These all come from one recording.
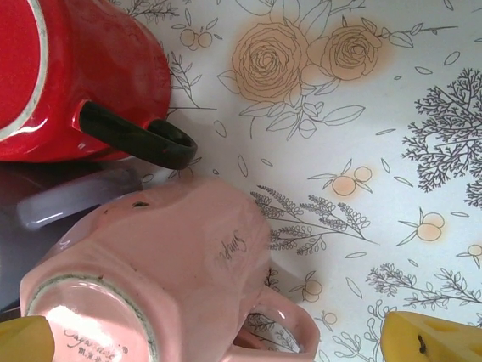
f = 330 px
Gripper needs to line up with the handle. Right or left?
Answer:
left
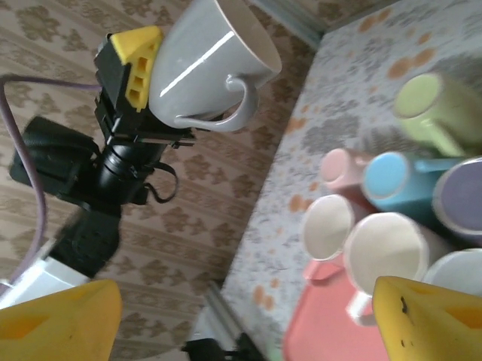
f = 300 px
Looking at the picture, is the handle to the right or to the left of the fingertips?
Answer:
right
